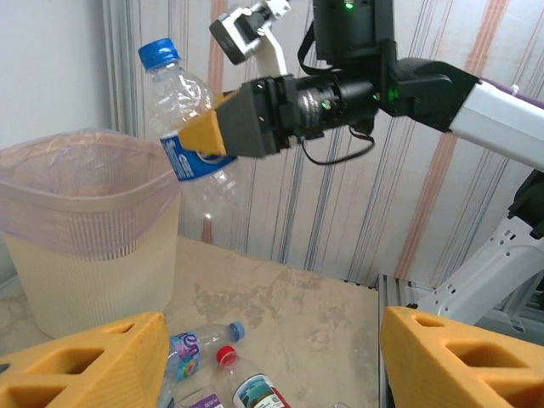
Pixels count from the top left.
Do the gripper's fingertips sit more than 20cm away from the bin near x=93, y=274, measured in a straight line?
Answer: yep
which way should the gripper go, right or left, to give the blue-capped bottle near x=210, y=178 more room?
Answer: right
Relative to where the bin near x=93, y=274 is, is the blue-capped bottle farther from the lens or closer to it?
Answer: closer
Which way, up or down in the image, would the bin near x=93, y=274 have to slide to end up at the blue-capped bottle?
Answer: up
